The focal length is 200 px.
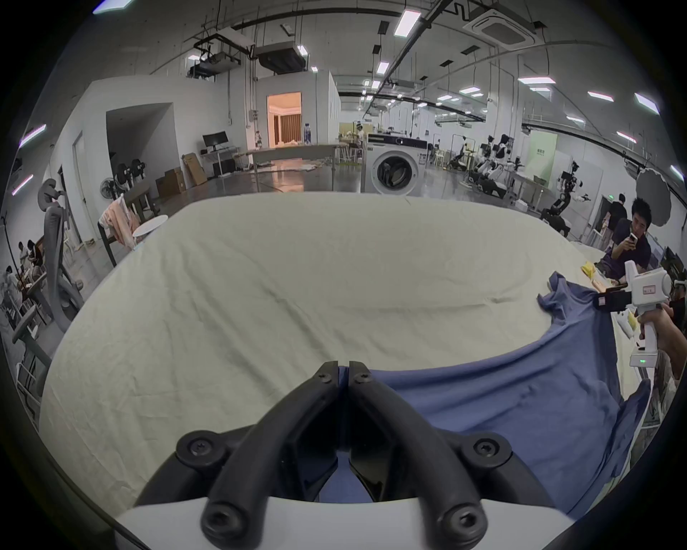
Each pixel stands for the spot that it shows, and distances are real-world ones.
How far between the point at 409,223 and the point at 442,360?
417mm

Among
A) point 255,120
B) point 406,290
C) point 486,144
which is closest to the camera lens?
point 406,290

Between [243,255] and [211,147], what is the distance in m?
5.95

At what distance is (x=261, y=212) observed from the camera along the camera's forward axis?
593 millimetres

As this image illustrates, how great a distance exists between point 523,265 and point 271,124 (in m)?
7.56

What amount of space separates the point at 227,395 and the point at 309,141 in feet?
6.91

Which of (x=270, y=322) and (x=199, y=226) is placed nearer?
(x=270, y=322)

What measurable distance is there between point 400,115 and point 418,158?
20.251 feet

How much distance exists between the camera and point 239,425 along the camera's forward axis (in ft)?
0.52

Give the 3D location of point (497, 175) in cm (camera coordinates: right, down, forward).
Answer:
(358.7, -233.2, 347.3)

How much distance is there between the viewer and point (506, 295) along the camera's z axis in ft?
1.07

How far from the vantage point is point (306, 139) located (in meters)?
1.68

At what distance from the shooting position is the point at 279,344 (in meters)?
0.24

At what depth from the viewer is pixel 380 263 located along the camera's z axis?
393 millimetres

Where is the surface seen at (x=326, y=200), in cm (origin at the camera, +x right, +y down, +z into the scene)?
(-6.3, -26.4, 68.4)

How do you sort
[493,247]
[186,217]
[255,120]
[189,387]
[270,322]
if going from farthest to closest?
[255,120]
[186,217]
[493,247]
[270,322]
[189,387]

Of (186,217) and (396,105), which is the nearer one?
(186,217)

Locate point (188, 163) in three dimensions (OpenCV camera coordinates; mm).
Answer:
(-3727, -2687, 3434)

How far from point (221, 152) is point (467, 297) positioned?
6207mm

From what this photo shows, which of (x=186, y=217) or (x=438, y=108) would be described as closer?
(x=186, y=217)

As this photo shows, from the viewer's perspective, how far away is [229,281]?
0.33 metres

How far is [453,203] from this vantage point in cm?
76.5

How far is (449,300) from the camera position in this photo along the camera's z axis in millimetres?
318
